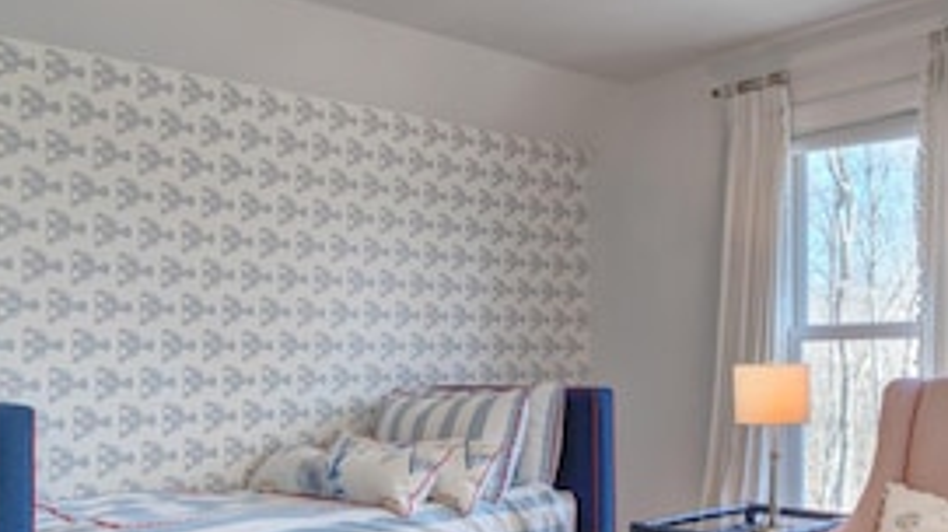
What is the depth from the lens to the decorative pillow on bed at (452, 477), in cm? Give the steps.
Edges: (415, 451), (501, 451)
Physical size parallel to the image plane ≈ 29.4 cm
Size in pixels = 501 - 415 = 86 px
Focal length ≈ 990 px
Distance = focal length · physical size / size in pixels = 990 · 29.4 / 86 = 338.4 cm
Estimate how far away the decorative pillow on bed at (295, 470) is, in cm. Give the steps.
Edges: (248, 475), (333, 485)
Physical size parallel to the image plane ≈ 30.8 cm
Size in pixels = √((333 - 248)² + (485 - 475)²) = 86 px
Distance = focal length · physical size / size in pixels = 990 · 30.8 / 86 = 354.6 cm
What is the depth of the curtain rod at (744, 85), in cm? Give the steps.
Edges: (710, 93), (789, 77)
Physical size parallel to the image plane ≈ 35.5 cm
Size in pixels = √((789 - 710)² + (93 - 77)²) = 81 px
Distance = focal length · physical size / size in pixels = 990 · 35.5 / 81 = 433.9 cm
